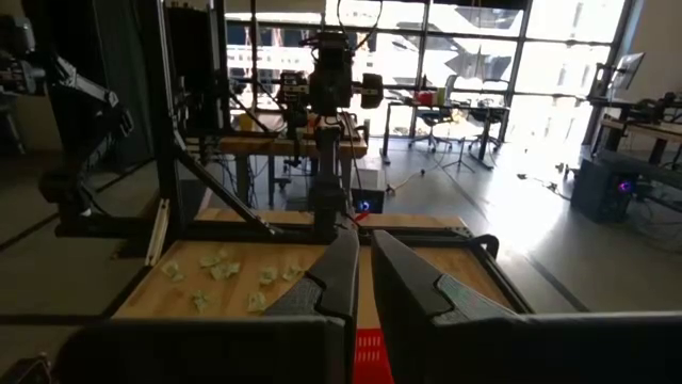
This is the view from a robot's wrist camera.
Find the depth of pixel 67,249. Measure in meters. Format: JSON

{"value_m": 2.24}

I'd like the distance from the camera to pixel 289,198. Measure in meters. Format: JSON

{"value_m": 2.93}

Quick one: depth of pixel 43,319? Measure in meters. Format: JSON

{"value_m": 1.65}

